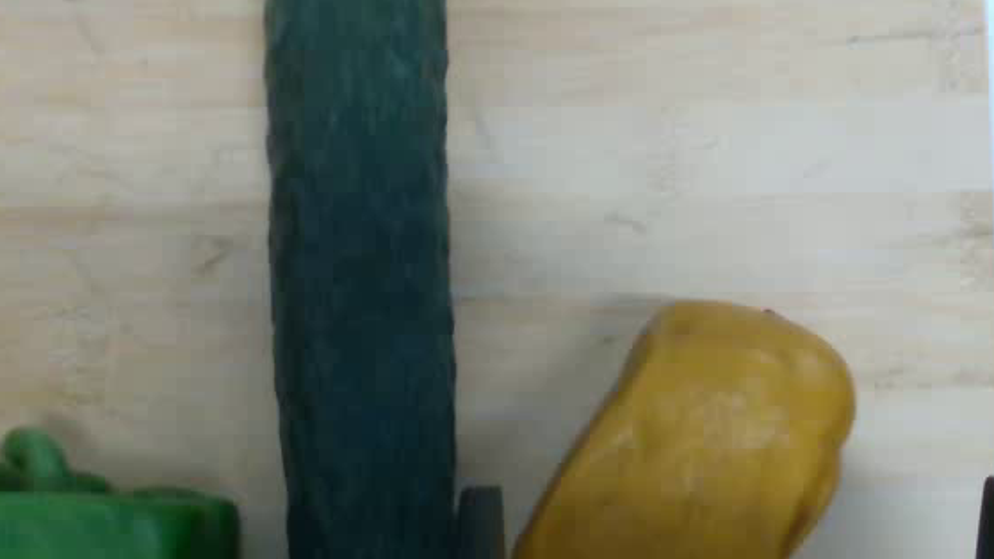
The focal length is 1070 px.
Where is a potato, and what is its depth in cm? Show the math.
Position in the image: (697, 483)
Edge pixels: (585, 429), (795, 550)
Size in the image = sqrt((795 - 585)**2 + (550 - 429)**2) = 242 px
Actual size ~ 4.7 cm
Distance from the camera = focal length * actual size / size in the image = 1070 * 4.7 / 242 = 20.8 cm
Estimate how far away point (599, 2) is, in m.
0.273
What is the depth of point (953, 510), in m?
0.257
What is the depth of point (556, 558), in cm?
21.0
